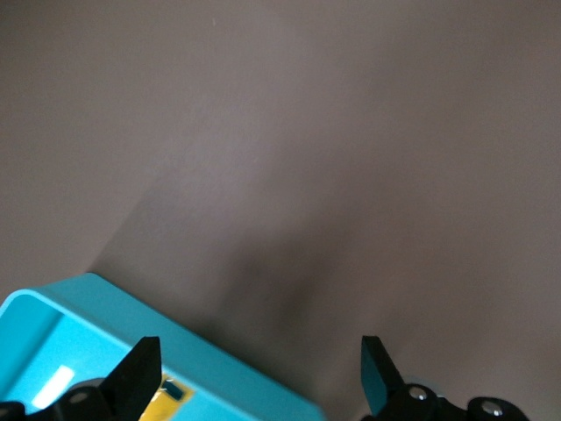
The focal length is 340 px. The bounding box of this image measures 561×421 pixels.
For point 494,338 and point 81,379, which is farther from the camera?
point 494,338

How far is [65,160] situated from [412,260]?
1.193ft

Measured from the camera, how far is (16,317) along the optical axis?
0.787 feet

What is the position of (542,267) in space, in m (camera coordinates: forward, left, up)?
(0.383, -0.295, -0.060)

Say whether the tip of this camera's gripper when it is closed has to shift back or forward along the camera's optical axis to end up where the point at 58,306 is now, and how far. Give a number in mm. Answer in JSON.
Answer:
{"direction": "forward", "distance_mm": 64}

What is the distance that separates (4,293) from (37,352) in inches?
2.56

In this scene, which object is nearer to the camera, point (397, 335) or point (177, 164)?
point (177, 164)

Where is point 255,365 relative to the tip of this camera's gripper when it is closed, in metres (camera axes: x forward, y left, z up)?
(0.192, 0.019, -0.097)

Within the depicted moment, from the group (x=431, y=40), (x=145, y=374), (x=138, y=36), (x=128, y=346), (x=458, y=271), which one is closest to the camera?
(x=145, y=374)

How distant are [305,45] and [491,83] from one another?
204 mm

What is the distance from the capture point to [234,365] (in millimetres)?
322

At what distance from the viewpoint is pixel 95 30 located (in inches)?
12.34

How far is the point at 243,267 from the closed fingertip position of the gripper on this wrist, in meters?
0.185

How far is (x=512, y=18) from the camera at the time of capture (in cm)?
35.7

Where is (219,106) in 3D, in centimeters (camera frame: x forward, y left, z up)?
(33.1, 6.2, 10.5)

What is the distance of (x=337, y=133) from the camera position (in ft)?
1.137

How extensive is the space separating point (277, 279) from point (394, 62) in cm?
25.3

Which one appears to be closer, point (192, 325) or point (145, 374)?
point (145, 374)

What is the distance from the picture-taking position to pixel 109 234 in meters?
0.329

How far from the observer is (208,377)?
0.268m

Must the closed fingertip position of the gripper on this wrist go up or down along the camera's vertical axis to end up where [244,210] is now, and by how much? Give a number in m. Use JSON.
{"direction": "up", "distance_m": 0.066}

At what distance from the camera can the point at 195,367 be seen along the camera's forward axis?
269 mm

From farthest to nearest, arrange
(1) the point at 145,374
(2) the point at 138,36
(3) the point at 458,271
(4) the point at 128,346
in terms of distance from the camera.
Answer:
(3) the point at 458,271 → (2) the point at 138,36 → (4) the point at 128,346 → (1) the point at 145,374

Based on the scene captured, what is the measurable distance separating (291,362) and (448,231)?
8.68 inches

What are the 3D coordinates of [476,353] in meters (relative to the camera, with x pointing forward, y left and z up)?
(0.383, -0.220, -0.159)

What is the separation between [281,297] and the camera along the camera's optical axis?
35.3 cm

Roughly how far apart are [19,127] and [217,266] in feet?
0.738
